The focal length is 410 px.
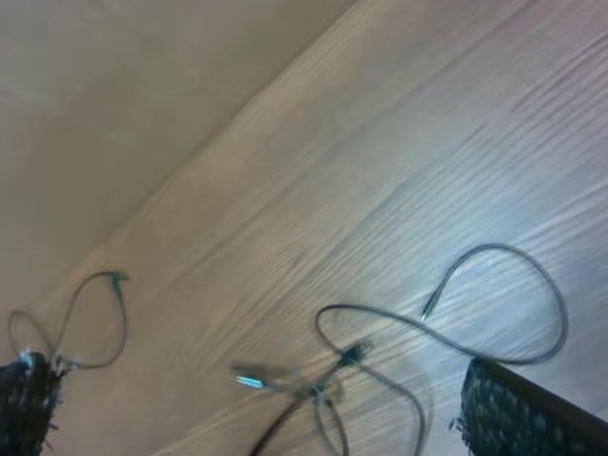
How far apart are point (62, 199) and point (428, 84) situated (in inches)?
21.73

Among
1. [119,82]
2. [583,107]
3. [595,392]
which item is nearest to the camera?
[595,392]

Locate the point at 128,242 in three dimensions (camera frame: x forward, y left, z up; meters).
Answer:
(0.705, 0.313, -0.026)

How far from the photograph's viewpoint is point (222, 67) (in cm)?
56.0

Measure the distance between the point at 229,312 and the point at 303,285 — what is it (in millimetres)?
123

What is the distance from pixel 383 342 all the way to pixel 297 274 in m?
0.139

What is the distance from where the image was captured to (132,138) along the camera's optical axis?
22.89 inches

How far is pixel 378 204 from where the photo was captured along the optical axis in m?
0.517

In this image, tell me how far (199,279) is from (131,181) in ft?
0.658

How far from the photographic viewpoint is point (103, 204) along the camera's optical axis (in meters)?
0.663

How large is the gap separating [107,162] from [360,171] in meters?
0.374

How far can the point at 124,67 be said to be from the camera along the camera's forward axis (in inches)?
19.13

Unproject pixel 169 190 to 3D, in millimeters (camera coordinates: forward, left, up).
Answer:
(680, 230, 63)

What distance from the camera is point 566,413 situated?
0.071m

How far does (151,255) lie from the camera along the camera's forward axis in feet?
2.220

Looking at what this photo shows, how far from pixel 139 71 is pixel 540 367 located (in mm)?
556

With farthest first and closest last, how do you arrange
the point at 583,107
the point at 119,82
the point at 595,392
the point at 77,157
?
the point at 77,157 → the point at 119,82 → the point at 583,107 → the point at 595,392

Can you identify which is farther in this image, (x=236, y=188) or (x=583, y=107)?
(x=236, y=188)

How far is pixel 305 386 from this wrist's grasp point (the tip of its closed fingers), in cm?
45.7

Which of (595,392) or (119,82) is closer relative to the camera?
(595,392)

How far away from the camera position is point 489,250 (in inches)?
18.00

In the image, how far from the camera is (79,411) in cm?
69.5

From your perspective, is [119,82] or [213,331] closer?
[119,82]

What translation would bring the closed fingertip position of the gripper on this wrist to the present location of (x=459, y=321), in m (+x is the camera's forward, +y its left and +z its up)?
(0.365, -0.175, -0.066)

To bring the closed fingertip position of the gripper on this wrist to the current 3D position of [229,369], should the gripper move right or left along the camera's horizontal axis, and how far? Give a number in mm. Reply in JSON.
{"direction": "left", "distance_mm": 96}

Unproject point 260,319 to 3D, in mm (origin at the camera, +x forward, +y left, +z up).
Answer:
(565, 61, -127)

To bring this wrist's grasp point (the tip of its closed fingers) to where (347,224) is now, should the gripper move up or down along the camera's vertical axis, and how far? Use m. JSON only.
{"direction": "up", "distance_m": 0.038}
